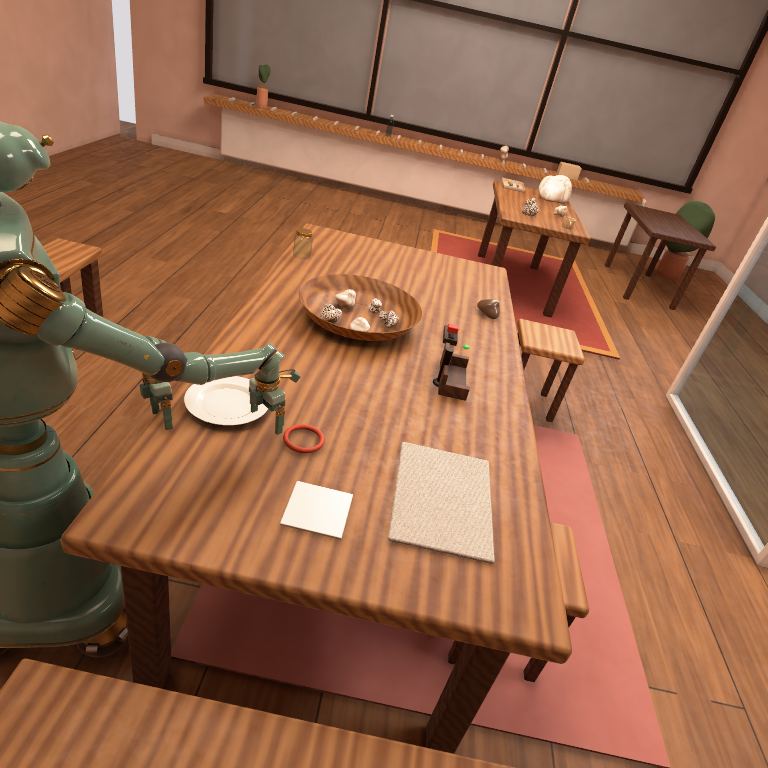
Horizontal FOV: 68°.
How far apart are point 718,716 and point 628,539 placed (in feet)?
2.685

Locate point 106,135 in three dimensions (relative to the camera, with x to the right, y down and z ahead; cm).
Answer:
(-327.9, -293.7, 667.5)

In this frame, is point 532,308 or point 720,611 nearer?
point 720,611

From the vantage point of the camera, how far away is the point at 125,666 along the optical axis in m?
1.823

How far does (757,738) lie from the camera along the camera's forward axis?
79.74 inches

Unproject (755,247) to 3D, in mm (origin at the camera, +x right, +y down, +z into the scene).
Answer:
(2207, -811, 3355)

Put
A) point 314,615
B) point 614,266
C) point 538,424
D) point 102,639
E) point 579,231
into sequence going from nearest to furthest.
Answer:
1. point 102,639
2. point 314,615
3. point 538,424
4. point 579,231
5. point 614,266

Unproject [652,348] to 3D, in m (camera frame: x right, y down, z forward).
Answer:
(2.207, -0.292, 4.643)

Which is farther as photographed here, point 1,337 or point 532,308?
point 532,308

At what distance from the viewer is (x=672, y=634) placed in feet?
7.641

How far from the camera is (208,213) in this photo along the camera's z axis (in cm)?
527.0

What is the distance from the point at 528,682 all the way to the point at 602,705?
26.8cm

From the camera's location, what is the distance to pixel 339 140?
20.849 feet

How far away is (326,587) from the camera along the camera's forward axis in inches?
51.12

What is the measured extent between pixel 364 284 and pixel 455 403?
830mm

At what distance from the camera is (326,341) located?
2209mm

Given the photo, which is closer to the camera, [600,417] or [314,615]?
[314,615]

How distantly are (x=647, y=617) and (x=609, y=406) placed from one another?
1649 mm

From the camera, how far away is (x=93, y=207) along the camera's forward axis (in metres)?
4.874

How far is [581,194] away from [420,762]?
20.531 feet

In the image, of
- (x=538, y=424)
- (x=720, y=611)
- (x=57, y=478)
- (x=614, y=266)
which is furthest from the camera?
(x=614, y=266)

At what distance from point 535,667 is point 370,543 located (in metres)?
0.982

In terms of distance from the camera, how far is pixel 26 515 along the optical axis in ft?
4.818
